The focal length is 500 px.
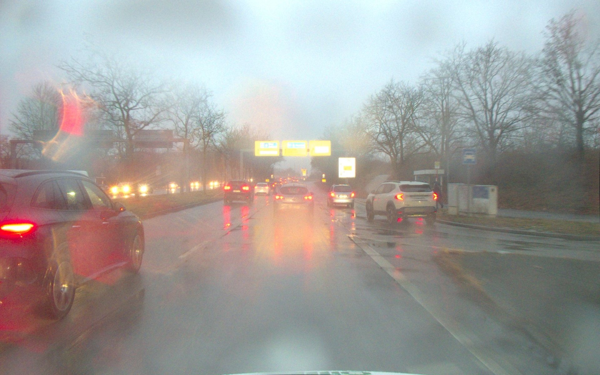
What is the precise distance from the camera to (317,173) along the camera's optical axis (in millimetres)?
73086

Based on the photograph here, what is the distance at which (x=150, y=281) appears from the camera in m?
7.73

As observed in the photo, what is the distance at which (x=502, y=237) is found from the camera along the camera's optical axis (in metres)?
19.3

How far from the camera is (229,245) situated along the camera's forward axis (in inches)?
2835

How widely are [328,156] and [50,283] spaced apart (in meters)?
68.4

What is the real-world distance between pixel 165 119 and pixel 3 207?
44.1m

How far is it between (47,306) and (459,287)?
5617 mm

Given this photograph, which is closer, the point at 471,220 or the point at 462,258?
the point at 462,258

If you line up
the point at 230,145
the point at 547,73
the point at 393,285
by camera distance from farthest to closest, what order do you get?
1. the point at 230,145
2. the point at 547,73
3. the point at 393,285

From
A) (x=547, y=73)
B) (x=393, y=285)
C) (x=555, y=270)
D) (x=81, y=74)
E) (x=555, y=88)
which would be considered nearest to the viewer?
(x=393, y=285)

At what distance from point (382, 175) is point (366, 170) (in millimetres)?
2372

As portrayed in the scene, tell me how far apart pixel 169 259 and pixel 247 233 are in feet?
206

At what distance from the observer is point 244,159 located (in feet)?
238

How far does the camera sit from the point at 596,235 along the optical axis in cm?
621

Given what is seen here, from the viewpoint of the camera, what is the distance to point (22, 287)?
15.1ft

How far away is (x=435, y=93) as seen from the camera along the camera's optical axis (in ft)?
146

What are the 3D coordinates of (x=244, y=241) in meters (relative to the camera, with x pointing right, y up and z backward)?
(-8.64, -7.82, -72.26)

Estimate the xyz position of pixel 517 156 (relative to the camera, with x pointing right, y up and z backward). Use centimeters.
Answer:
(1333, 168, -3155)

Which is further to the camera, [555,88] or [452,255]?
[555,88]

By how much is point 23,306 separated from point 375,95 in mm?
69624

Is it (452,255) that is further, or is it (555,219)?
(555,219)

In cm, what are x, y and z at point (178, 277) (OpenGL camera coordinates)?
(-209, -146, -835)

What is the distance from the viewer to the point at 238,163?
7237cm
